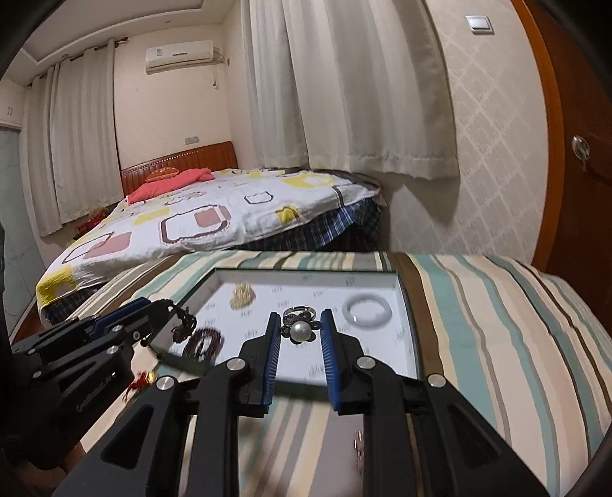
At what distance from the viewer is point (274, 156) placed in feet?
4.74

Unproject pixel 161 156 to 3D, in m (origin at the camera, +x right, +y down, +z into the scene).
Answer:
(-1.561, -1.194, 2.138)

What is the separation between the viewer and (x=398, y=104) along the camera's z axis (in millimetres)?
640

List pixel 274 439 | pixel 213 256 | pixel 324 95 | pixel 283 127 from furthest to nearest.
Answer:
1. pixel 283 127
2. pixel 324 95
3. pixel 213 256
4. pixel 274 439

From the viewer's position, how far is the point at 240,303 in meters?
0.36

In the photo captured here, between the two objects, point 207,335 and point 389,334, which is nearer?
point 389,334

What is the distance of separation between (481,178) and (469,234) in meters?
0.21

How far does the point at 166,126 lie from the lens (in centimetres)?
202.8

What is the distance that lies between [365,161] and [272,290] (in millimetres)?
746

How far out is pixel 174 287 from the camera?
0.44m

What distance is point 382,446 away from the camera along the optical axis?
0.133 ft

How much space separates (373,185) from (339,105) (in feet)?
1.28

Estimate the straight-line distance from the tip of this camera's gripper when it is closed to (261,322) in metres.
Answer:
0.21

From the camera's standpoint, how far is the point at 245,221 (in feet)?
2.59

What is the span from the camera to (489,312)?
0.864 ft

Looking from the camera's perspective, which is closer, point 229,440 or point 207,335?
point 229,440

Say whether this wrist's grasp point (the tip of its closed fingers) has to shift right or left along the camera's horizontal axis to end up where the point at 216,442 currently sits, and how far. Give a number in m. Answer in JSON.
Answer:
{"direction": "left", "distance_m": 0.021}

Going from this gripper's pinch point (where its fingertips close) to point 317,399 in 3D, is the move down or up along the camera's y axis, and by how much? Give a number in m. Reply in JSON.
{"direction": "down", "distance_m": 0.102}

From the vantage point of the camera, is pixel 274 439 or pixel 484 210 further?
pixel 484 210

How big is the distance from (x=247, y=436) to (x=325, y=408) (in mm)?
82

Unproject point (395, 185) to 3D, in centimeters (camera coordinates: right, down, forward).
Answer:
(41.3, -32.6, 90.5)

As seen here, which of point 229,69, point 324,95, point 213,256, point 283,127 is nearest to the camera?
point 213,256

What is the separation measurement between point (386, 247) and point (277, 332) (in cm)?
108.7

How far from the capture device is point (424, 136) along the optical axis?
0.60 m

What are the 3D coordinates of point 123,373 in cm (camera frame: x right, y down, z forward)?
(-7.2, 4.6, 6.8)

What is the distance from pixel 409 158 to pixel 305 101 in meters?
0.68

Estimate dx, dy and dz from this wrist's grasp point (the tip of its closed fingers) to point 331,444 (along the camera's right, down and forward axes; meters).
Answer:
(0.028, 0.127, 0.033)
